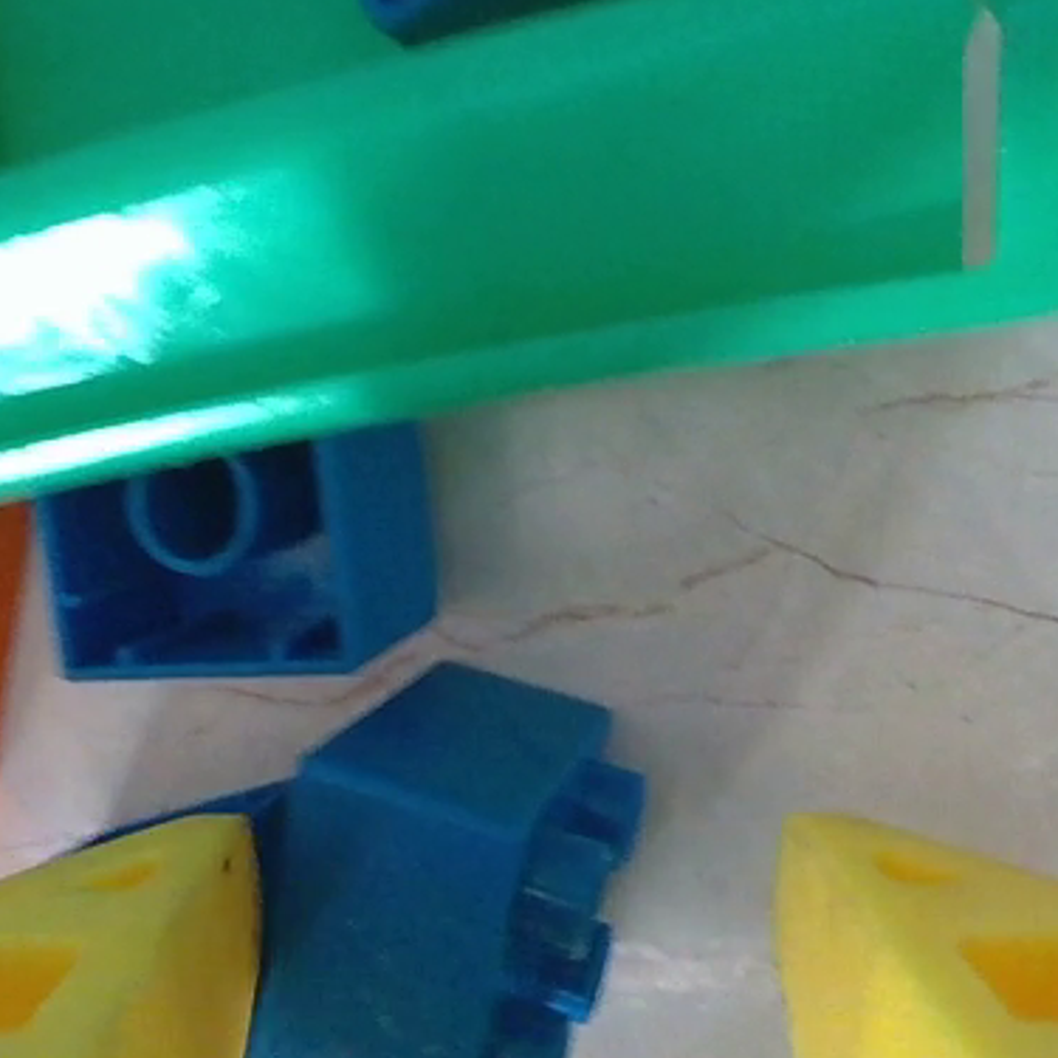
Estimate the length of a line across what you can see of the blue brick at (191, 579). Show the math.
Physical span ≈ 3.6 cm
Edge pixels: (55, 604), (430, 537)
Span in pixels = √((430 - 55)² + (604 - 537)²) = 381 px
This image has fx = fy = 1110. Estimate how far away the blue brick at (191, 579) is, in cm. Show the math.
Distance = focal length · physical span / span in pixels = 1110 · 3.6 / 381 = 10.5 cm
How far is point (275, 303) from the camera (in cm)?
7.8
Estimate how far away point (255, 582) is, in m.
0.108
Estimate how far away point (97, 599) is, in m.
0.104
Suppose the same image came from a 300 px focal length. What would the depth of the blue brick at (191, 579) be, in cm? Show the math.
Distance = focal length · physical span / span in pixels = 300 · 3.6 / 381 = 2.8 cm
